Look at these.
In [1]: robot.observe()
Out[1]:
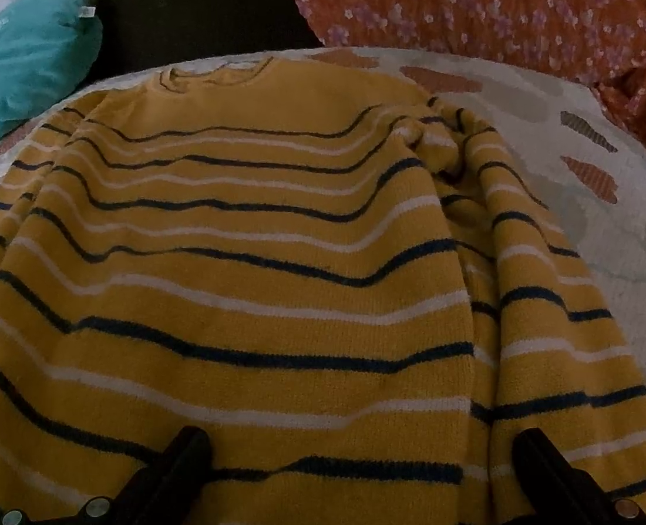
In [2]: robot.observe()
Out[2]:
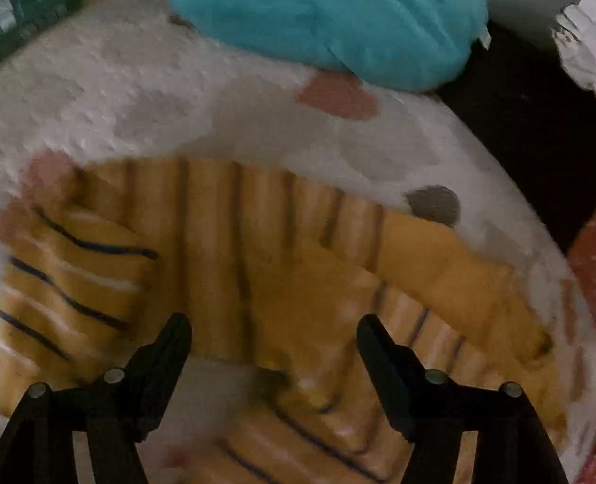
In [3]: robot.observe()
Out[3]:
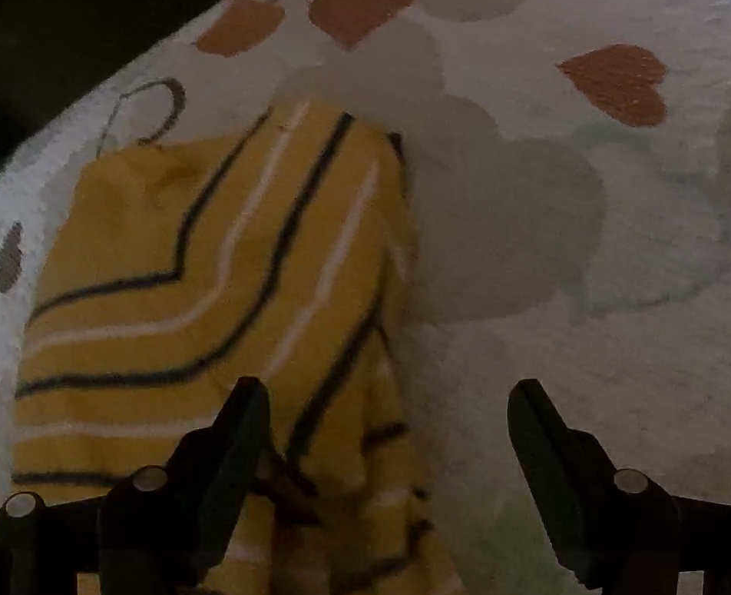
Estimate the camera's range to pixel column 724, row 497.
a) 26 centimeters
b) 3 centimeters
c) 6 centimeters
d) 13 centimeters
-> d
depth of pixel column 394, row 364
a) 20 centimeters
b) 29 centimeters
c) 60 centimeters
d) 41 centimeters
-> a
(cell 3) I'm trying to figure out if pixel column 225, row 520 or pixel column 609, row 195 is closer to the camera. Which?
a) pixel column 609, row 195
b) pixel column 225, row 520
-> b
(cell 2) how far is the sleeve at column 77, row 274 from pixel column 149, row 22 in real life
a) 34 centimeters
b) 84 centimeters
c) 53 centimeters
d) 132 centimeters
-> a
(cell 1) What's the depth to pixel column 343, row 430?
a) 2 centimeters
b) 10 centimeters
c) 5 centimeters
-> b
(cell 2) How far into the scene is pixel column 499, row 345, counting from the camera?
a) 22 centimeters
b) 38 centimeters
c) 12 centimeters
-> a
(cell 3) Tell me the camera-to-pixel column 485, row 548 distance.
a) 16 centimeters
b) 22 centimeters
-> a
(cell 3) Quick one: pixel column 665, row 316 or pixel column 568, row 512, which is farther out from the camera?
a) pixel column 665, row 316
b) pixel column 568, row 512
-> a
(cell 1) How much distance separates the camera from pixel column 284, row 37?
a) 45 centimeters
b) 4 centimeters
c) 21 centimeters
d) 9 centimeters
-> a
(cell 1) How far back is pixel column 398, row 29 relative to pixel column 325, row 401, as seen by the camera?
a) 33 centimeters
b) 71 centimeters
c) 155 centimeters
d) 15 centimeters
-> a
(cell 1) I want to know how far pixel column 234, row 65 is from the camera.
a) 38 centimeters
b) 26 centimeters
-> a
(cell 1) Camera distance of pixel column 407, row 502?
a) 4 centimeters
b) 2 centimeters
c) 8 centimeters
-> c
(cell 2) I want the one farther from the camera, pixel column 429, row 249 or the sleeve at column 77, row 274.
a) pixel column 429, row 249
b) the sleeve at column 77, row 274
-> a
